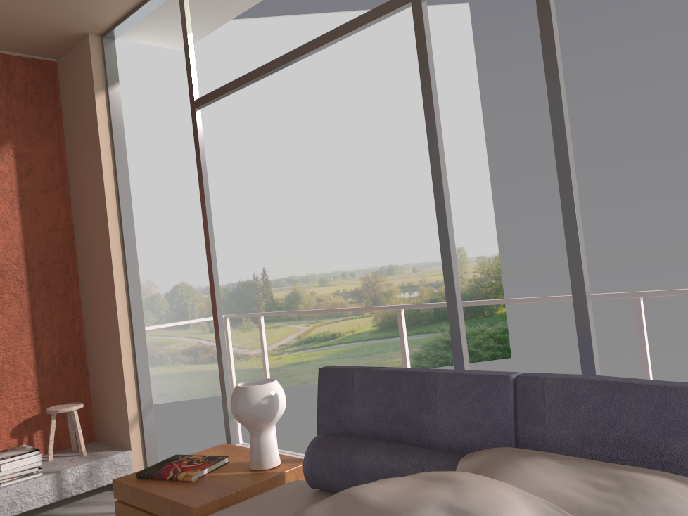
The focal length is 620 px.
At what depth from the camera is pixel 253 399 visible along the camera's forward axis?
95.7 inches

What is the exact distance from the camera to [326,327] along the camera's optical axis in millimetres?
21311

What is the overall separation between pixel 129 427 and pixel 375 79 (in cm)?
1919

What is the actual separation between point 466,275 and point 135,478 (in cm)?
1997

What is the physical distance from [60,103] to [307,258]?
16.7 meters

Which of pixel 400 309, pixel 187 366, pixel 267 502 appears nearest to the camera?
pixel 267 502

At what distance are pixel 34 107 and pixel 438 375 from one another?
3925 millimetres

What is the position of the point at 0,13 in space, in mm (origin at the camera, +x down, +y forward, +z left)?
(-1528, 3871, 2142)

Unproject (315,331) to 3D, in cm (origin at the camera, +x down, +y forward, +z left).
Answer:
(251, 2127, 97)

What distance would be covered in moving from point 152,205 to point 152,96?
369 cm

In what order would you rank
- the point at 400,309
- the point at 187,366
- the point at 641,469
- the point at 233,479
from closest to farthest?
the point at 641,469, the point at 233,479, the point at 400,309, the point at 187,366

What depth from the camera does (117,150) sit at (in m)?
4.35

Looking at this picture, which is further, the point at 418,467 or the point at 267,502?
the point at 267,502

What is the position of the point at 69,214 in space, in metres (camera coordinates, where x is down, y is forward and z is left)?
(-0.32, 4.67, 2.06)

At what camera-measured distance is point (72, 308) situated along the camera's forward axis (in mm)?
4619

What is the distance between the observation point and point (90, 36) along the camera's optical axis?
4.31 meters

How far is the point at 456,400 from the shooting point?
1938 millimetres

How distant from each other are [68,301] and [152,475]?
2512mm

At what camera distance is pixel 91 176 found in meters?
4.42

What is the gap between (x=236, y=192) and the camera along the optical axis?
833 inches

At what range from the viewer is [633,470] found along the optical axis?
4.61 feet

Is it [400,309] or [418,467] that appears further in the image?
[400,309]
